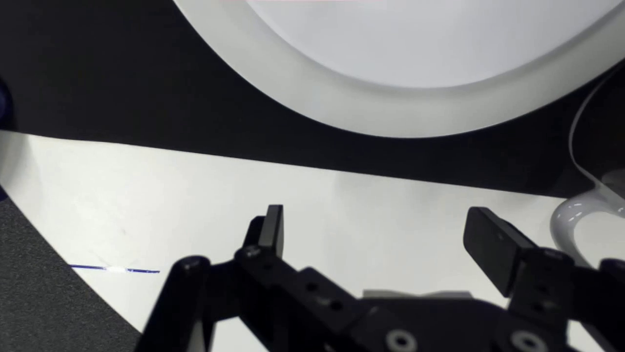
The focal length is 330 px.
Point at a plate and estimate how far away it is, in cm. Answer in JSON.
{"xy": [400, 110], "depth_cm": 16.4}
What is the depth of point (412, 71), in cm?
15.5
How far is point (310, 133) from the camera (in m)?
0.195
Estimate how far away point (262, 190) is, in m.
0.215
